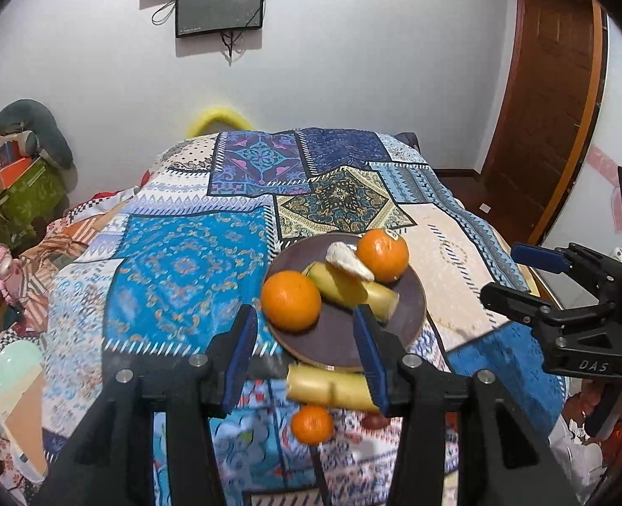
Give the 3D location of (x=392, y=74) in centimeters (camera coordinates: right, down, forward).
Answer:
(47.9, -102.6, 118.6)

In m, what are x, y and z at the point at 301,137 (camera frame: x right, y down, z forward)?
(-0.023, -0.296, 0.619)

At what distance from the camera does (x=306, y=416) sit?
188mm

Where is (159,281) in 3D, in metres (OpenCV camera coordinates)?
(-0.186, 0.036, 0.277)

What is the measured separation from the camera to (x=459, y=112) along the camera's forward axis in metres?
1.477

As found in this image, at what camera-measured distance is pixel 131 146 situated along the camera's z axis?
3.364 ft

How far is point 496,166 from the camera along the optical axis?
165.8 cm

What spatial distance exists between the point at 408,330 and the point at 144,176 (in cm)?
75.1

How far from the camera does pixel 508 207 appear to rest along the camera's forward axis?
1.610m

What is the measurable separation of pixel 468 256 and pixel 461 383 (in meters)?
0.378

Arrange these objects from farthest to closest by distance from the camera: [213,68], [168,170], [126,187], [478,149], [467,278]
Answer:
[478,149]
[126,187]
[213,68]
[168,170]
[467,278]

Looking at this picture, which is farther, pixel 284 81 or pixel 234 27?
pixel 284 81

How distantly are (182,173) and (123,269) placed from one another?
0.831 ft

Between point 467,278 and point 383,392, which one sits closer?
point 383,392

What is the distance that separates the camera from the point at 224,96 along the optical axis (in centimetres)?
105.0

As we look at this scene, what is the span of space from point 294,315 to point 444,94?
6.003 feet

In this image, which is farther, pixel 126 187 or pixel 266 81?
pixel 126 187

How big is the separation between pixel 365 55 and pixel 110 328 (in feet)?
4.996

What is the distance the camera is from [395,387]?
65 millimetres

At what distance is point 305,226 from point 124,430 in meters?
0.383

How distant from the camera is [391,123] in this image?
1.428 metres

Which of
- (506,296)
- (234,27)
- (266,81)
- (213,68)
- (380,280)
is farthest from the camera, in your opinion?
(266,81)

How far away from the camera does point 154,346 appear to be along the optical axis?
23.0cm
